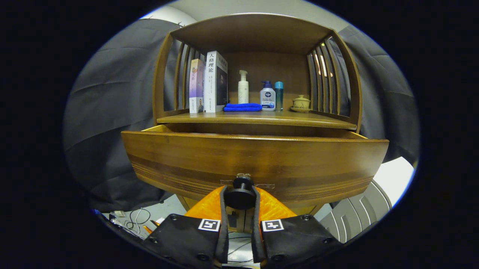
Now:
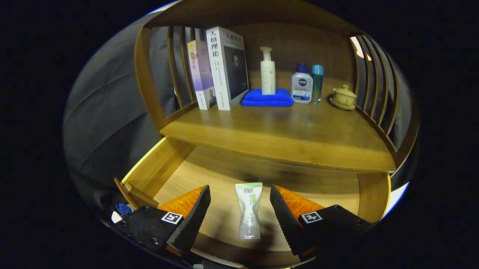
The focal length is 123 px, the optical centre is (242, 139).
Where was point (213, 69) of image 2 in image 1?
[207, 81]
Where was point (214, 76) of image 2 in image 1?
[206, 87]
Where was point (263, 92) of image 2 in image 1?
[239, 103]
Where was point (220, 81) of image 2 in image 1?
[211, 90]
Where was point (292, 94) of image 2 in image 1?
[261, 103]
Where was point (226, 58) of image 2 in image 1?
[217, 75]
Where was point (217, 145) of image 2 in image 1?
[211, 119]
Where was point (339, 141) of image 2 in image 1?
[297, 117]
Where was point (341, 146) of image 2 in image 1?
[300, 118]
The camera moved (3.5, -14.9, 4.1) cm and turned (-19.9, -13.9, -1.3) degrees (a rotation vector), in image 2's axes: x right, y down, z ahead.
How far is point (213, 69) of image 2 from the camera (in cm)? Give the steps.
Match in image 1: (207, 81)
Lens distortion: too large to triangulate
Depth by eye: about 24.0 cm
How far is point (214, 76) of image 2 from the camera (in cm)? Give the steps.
Match in image 1: (206, 87)
Lens distortion: too large to triangulate
Depth by eye: about 25.2 cm
